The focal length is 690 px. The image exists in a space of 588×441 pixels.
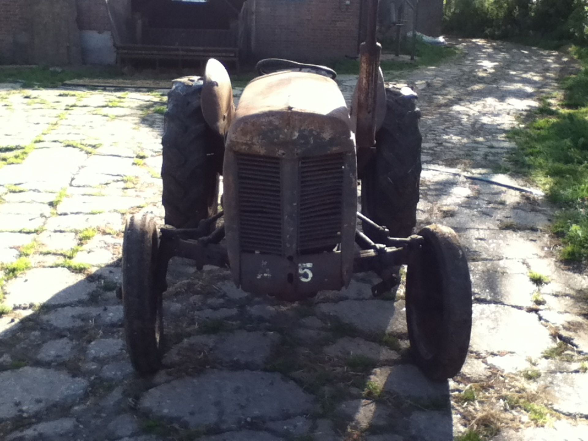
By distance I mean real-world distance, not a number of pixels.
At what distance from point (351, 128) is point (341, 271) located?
0.68 metres

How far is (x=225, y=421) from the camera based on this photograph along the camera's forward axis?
10.0ft

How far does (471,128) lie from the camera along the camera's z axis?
901cm

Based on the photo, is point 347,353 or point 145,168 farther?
point 145,168

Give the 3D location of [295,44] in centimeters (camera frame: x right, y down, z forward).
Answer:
(4, -370, 1439)

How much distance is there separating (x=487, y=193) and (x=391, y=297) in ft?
7.84

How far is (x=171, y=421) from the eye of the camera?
3.04 meters

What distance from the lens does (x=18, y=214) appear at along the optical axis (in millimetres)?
5383

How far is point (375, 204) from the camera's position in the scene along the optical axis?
4203 millimetres

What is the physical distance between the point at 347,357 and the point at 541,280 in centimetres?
168

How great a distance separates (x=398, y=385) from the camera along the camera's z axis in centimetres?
339

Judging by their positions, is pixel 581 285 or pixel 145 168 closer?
pixel 581 285

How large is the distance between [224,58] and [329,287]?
9.92 meters

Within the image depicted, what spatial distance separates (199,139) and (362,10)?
10898 millimetres

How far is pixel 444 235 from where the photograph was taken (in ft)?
11.0

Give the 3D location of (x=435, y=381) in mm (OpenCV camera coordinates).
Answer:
(703, 799, 3396)

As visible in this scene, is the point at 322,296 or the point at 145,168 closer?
the point at 322,296

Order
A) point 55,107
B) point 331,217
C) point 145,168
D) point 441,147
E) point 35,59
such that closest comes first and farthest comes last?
1. point 331,217
2. point 145,168
3. point 441,147
4. point 55,107
5. point 35,59

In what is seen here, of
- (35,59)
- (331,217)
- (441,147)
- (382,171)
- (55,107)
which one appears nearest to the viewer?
(331,217)

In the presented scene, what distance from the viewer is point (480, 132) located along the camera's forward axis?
28.7 feet

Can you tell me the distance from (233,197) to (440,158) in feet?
15.1

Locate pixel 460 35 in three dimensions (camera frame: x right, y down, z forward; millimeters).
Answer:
(5832, -6463, 23984)

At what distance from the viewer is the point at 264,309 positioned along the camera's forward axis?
4129mm
